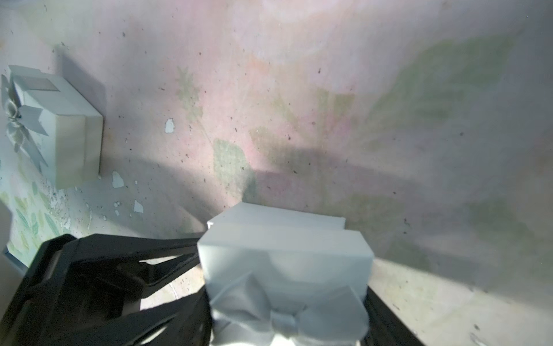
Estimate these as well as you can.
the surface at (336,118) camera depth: 0.102 m
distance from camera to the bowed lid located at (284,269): 0.071 m
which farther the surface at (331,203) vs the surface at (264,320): the surface at (331,203)
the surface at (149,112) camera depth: 0.157 m
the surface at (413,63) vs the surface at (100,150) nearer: the surface at (413,63)
